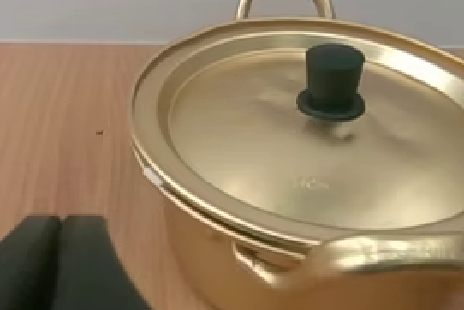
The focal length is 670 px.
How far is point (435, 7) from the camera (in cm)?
47.4
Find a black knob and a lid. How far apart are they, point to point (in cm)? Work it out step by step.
Black knob: pixel (331, 96), depth ≈ 26.9 cm
Lid: pixel (307, 131), depth ≈ 26.6 cm
Difference in the image plane ≈ 1.7 cm
Depth difference = 26.9 − 26.6 = 0.3 cm
Distance = √(difference in the image plane² + depth difference²) = √(1.7² + 0.3²) = 1.7 cm
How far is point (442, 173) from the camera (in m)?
0.25
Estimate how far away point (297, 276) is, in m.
0.21
